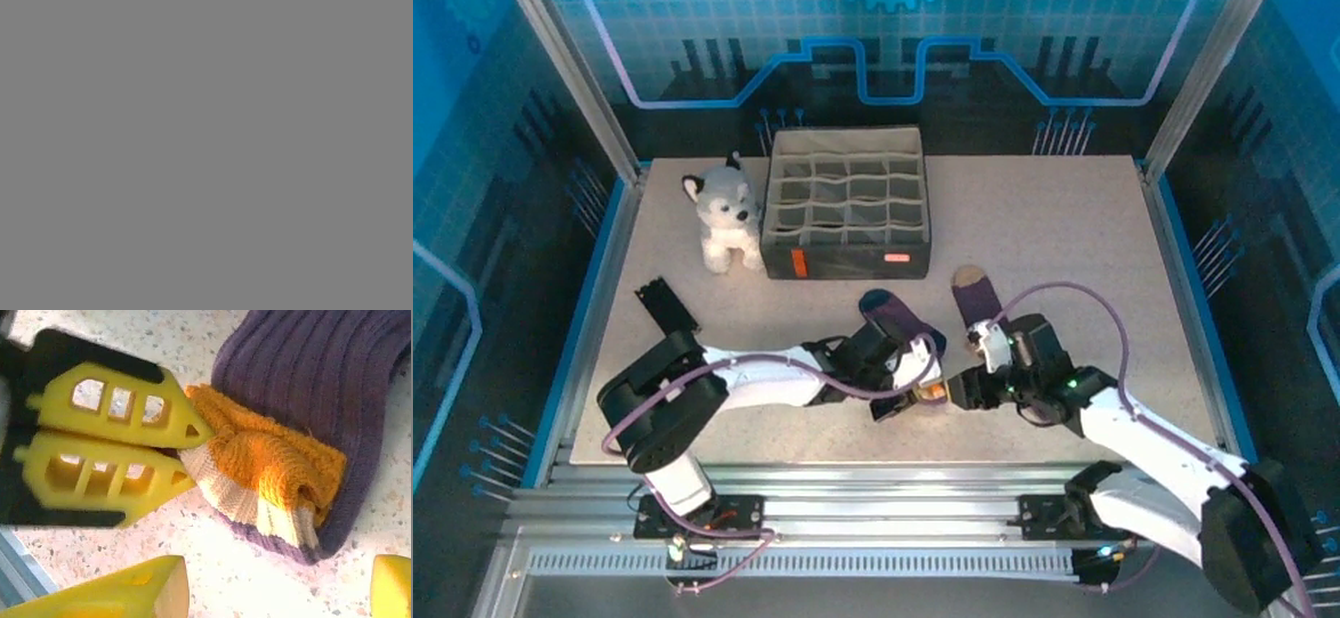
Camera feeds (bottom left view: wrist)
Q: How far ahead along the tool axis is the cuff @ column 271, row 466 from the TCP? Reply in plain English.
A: The approach depth from the fingertips to the cuff @ column 271, row 466 is about 5.4 cm.
